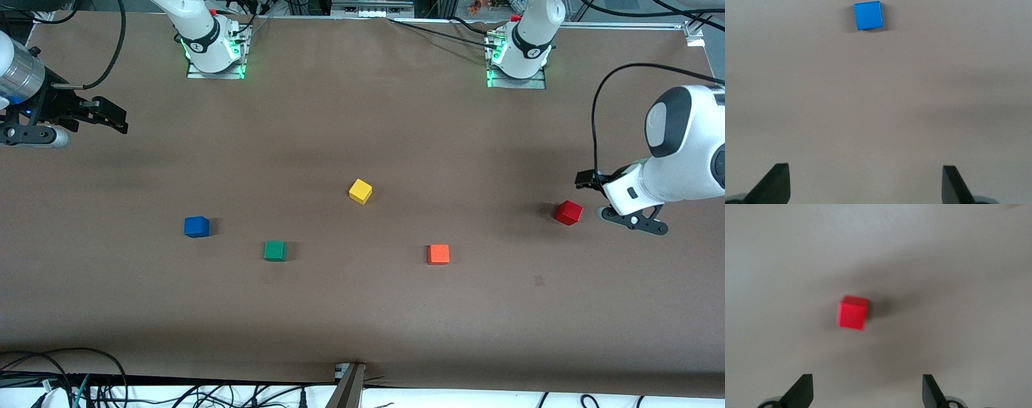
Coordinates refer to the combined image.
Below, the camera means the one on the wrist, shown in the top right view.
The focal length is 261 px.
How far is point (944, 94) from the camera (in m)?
0.59
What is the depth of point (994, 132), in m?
0.61
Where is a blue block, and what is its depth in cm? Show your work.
Position in the image: (867, 16)
Endpoints: (854, 17), (882, 14)
Apparent span = sqrt((882 - 854)^2 + (17 - 14)^2) = 28 px
True span: about 5.4 cm
Depth = focal length * true span / apparent span = 261 * 5.4 / 28 = 50.3 cm
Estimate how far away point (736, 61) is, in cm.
56.1
